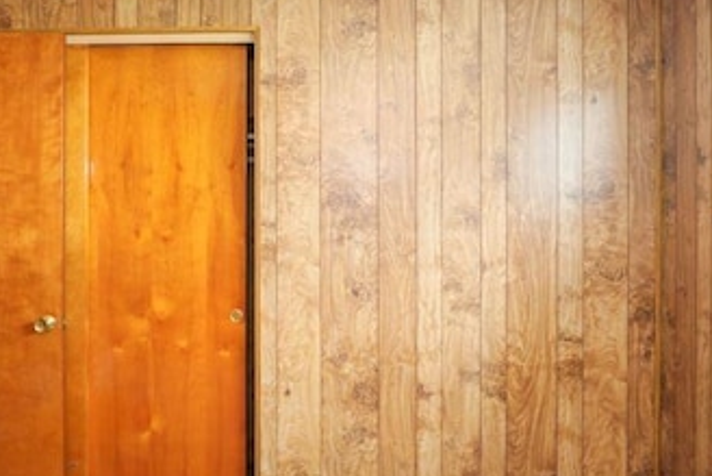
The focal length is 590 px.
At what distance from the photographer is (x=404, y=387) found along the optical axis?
8.02 feet

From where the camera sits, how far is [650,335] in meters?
2.46

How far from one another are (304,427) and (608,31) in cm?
203

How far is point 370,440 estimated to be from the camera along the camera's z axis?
96.6 inches

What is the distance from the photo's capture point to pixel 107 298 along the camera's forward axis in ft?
8.22

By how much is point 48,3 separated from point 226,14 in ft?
2.54

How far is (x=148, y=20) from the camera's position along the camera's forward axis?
94.5 inches

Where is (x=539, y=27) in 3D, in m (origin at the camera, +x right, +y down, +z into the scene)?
(0.73, -0.85, 2.39)

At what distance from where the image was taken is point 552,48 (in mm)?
2398

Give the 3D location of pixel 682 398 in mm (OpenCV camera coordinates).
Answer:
(1214, 598, 2299)

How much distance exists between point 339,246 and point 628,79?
1.34m

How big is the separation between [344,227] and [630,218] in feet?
3.79

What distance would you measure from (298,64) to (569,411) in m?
1.80

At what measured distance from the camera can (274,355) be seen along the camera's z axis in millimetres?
2431

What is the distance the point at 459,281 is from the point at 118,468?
169 centimetres

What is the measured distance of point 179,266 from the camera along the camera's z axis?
8.23 ft

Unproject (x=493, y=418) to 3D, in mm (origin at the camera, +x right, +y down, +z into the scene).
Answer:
(552, 731, 2453)

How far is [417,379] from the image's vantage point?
2445mm
